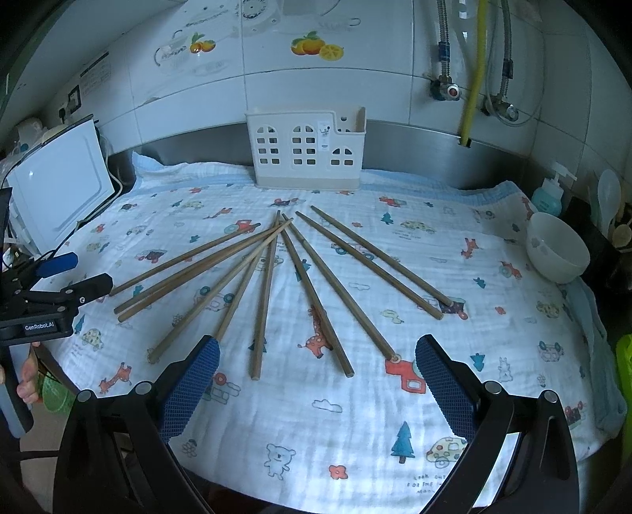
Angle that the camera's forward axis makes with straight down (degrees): 49°
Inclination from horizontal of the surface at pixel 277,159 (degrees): 88°
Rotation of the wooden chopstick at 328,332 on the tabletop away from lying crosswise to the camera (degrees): 70°
